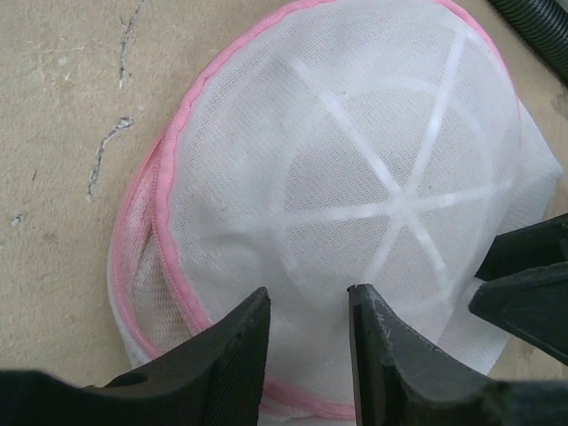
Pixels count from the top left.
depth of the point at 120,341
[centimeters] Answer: ~14.2 cm
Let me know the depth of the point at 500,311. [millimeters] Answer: ~152 mm
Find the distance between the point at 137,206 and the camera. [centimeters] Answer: ~14.6 cm
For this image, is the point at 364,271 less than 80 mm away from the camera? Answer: no
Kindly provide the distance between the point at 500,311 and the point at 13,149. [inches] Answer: ~6.7 in
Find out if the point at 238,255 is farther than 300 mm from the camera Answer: no
